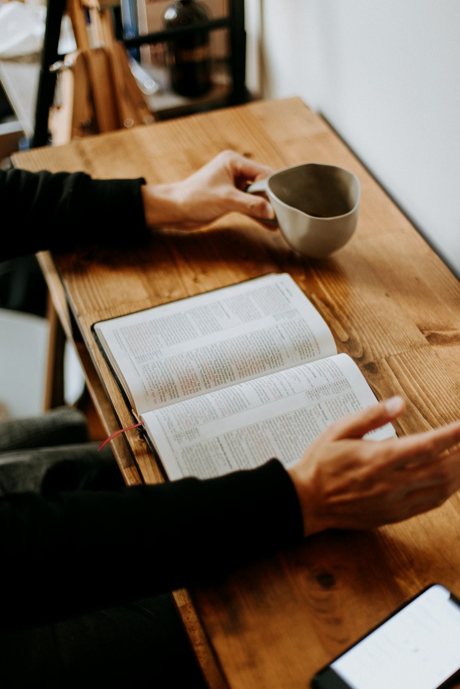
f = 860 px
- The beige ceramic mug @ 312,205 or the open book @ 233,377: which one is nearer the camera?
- The open book
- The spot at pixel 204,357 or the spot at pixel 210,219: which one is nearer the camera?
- The spot at pixel 204,357
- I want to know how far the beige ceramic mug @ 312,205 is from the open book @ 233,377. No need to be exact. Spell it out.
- Twenty-three centimetres
